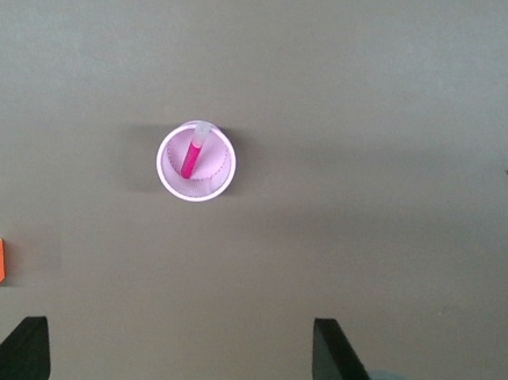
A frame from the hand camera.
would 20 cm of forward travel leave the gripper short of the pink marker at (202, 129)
Yes
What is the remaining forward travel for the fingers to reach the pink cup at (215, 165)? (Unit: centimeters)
About 44 cm
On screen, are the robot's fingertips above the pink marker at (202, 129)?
No
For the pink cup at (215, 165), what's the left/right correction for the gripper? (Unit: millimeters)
Right: 17 mm
